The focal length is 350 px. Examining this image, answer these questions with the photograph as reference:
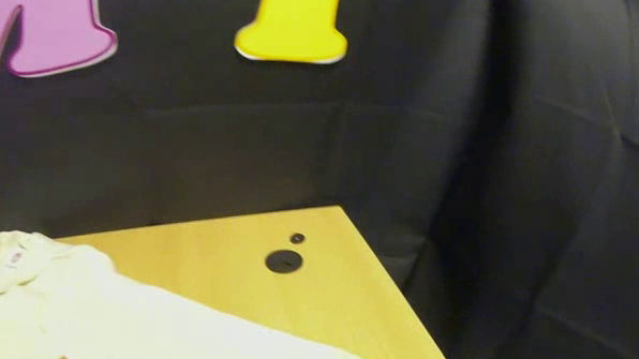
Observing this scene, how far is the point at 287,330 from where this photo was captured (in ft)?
1.191

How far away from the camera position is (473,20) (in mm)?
487

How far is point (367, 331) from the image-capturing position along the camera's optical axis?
0.376 m

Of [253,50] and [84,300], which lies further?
[253,50]

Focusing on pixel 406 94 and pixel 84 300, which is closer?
pixel 84 300

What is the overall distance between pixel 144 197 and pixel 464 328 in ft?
2.401

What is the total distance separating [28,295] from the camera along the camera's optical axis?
30.0 cm

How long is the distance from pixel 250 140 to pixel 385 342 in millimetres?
360

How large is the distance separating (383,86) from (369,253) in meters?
0.299

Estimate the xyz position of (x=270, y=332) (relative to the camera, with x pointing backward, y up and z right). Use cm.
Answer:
(-34.0, -19.0, -5.3)

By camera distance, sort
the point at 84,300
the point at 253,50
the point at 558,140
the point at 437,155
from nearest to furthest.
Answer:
the point at 84,300, the point at 253,50, the point at 558,140, the point at 437,155

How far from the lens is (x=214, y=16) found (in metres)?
0.373

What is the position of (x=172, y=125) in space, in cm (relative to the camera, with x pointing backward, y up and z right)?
(-43.6, 9.1, -19.6)

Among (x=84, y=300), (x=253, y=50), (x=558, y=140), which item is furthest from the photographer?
(x=558, y=140)

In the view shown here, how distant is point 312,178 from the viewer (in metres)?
0.569

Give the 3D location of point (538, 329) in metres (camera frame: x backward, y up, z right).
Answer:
(-0.513, -0.299, 0.441)

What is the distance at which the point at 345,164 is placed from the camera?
1.885ft

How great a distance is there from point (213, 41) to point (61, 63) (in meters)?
0.198

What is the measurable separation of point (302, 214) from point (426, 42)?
0.398 metres

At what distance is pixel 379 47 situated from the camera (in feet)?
1.556

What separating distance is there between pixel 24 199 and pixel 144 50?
0.324 metres

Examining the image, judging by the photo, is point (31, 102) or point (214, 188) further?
point (214, 188)

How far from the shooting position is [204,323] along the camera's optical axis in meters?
0.334
